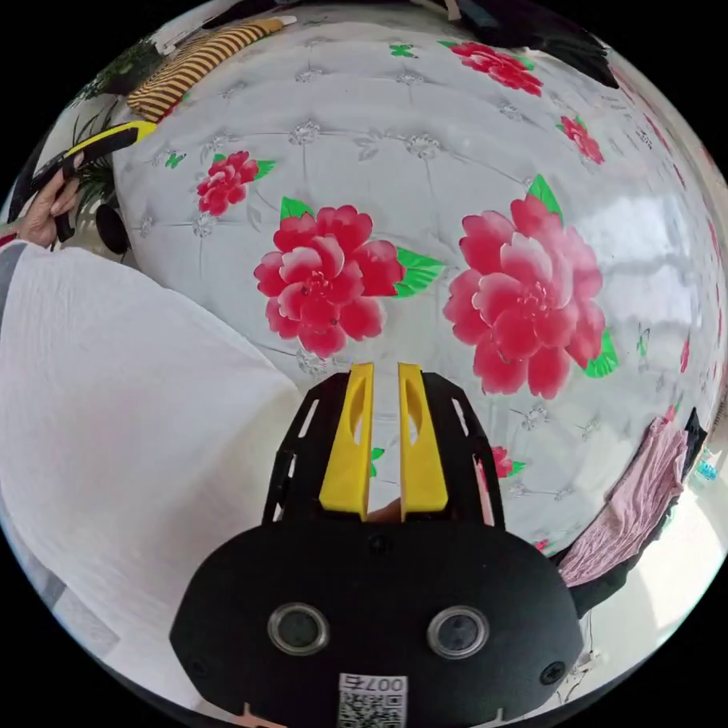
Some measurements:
> At what distance from the camera does the spot at x=441, y=536 appear?
1.7 in.
> Estimate the true distance between the spot at x=362, y=552 and the spot at x=405, y=563.
0.4 in.
> Which of the two, the spot at x=393, y=376 or the spot at x=362, y=552, is further from the camera?
The spot at x=393, y=376.
> Can you measure the spot at x=359, y=543 to the spot at x=441, y=536?
0.8 in.
> Along the viewing direction, how far away is the spot at x=405, y=563?
1.5 in.
> Measure how far the spot at x=417, y=563 and the spot at x=393, y=376 are from each other.
5.6 in.
> How far away from the viewer does the spot at x=413, y=557 sit?
1.5 in.
> Please tell me the depth of the spot at x=359, y=543 as seen from the camera.
1.7 in.
